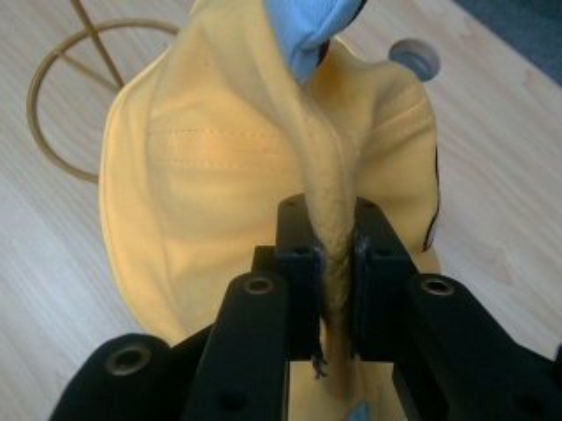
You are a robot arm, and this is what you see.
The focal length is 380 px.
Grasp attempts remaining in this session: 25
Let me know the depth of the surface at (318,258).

Approx. 0.082m.

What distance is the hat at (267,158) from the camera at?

Approx. 0.127m.

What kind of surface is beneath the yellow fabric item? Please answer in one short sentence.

The yellow fabric item is above a light wood-grain surface.

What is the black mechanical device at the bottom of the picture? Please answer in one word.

Gripper

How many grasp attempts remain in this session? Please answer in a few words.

25 grasp attempts

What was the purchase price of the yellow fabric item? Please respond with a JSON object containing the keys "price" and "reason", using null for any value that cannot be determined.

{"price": null, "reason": "The purchase price cannot be determined from the photo."}

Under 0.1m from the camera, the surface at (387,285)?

Yes.

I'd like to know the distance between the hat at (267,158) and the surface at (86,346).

Approx. 0.225m.

